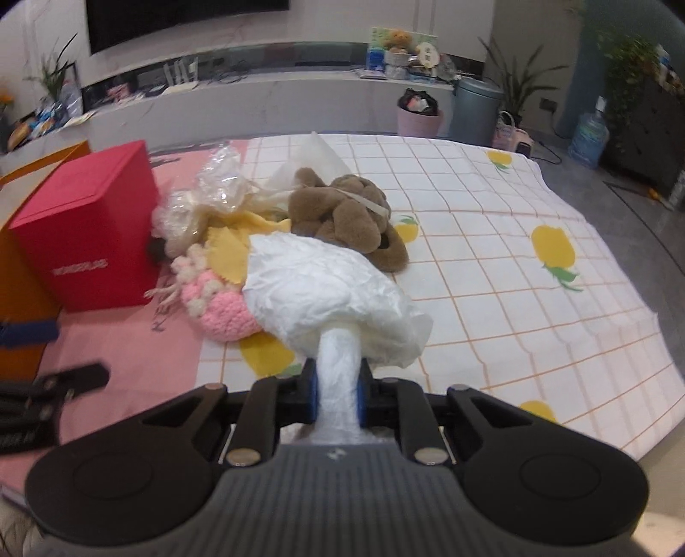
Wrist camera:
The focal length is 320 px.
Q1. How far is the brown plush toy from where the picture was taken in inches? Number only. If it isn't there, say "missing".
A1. 9.7

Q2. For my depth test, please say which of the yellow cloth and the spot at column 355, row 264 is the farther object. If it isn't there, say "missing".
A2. yellow cloth

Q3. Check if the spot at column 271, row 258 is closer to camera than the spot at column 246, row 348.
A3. yes

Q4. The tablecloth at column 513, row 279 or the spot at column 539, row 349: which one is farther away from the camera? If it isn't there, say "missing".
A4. tablecloth at column 513, row 279

